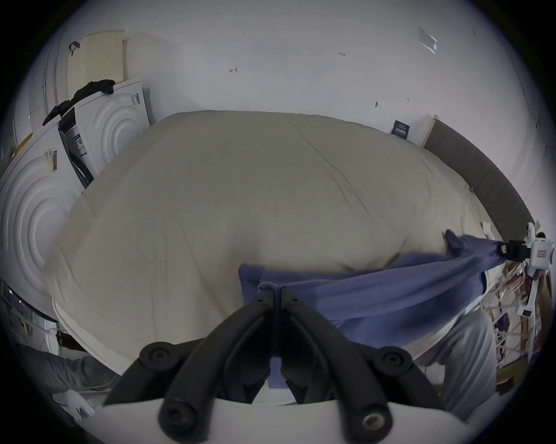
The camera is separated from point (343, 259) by 24.5 cm.
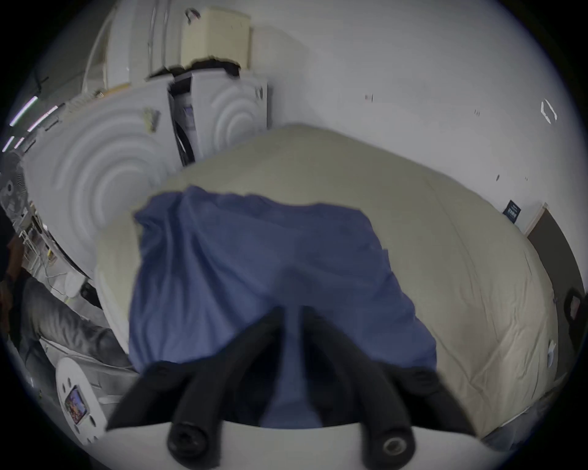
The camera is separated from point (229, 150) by 55.7 cm.
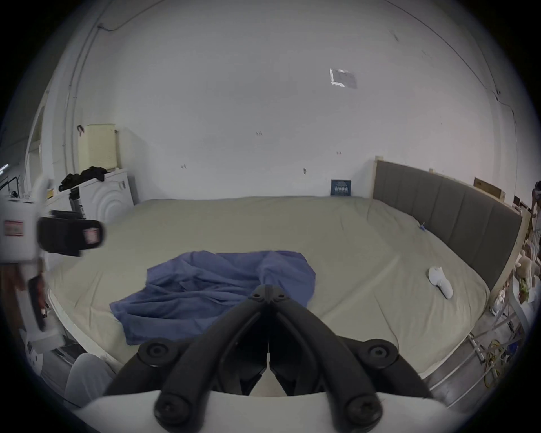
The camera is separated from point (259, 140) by 109.0 cm.
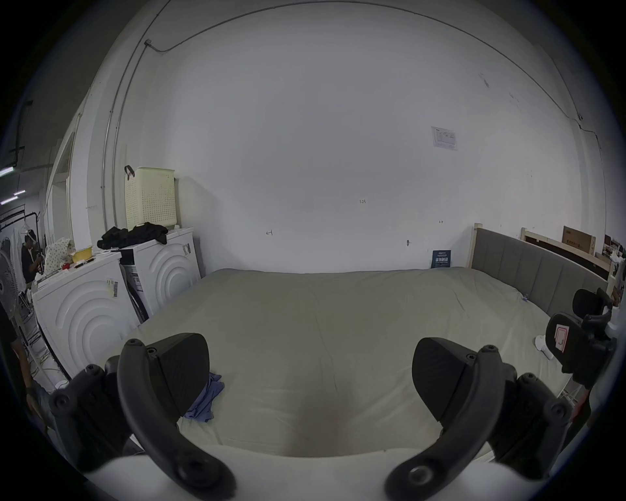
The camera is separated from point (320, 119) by 104.2 cm.
